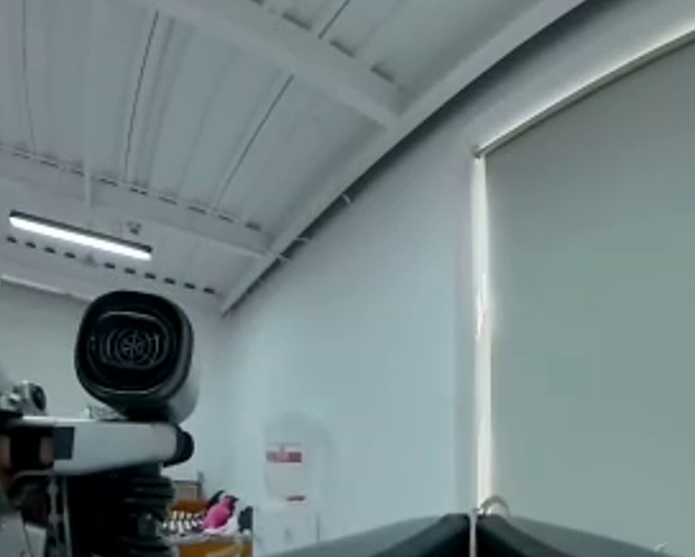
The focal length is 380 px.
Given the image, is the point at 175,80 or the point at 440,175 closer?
the point at 440,175

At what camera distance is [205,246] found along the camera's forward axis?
12.588 feet

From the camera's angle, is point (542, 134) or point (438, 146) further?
point (438, 146)

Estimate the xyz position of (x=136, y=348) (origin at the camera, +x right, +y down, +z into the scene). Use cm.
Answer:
(-13.7, 4.2, 24.6)

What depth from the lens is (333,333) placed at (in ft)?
7.601

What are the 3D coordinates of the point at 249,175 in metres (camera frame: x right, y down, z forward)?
(-0.712, -0.730, 2.825)

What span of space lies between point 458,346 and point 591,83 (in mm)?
1247

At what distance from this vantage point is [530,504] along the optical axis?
3.563ft

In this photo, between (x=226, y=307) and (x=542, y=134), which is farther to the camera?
(x=226, y=307)

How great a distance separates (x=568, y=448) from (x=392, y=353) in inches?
35.05

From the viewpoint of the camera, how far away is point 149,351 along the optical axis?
0.805 ft

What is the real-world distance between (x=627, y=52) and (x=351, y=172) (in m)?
1.614

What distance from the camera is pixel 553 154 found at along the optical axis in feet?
4.763

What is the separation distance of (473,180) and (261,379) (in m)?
2.386

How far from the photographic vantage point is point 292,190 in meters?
2.916

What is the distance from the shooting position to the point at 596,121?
1.298 metres

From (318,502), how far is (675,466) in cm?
181.2

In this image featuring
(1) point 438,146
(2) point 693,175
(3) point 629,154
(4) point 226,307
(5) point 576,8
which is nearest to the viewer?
(2) point 693,175

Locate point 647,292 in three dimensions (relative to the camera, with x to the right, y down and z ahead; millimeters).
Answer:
(913, 28, 949)

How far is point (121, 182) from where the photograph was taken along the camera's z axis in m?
2.977

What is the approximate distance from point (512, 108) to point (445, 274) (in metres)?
0.836

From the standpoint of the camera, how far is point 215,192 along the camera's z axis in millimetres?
3052

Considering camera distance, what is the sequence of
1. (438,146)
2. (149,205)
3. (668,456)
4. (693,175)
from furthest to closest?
(149,205)
(438,146)
(693,175)
(668,456)
